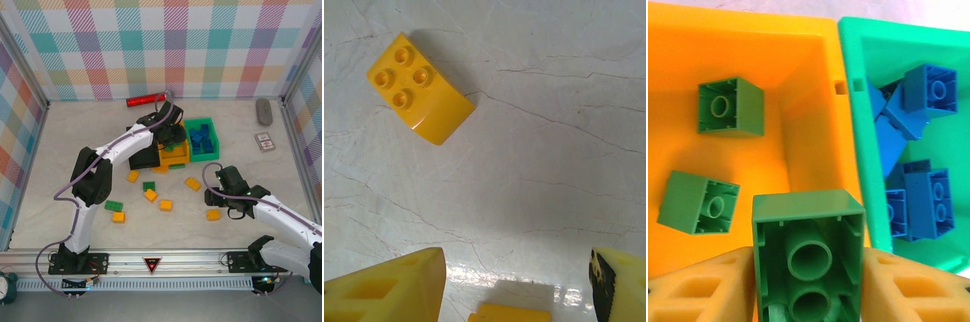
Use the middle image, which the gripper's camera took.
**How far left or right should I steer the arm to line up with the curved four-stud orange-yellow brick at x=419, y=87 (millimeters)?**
left 51 millimeters

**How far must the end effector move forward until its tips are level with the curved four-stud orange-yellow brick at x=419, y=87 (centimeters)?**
7.1 centimeters

